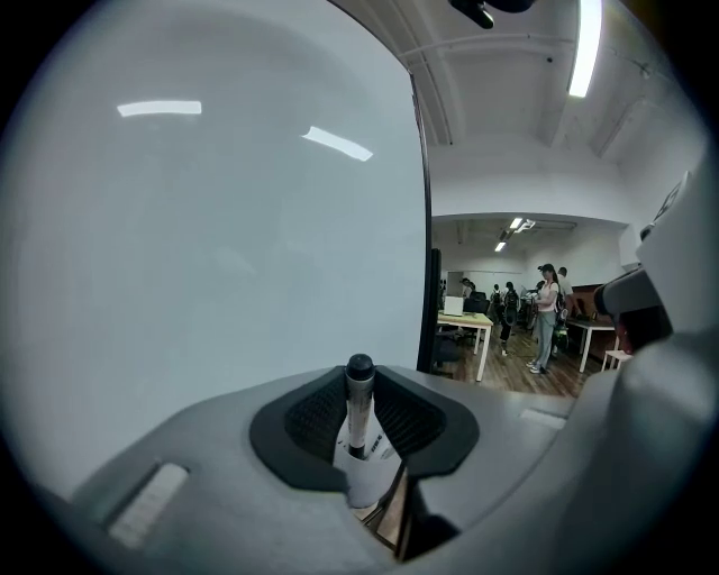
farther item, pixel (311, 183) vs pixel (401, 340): pixel (401, 340)
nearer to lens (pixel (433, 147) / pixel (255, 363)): pixel (255, 363)
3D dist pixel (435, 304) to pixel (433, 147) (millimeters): 3310
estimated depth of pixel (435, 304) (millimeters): 294
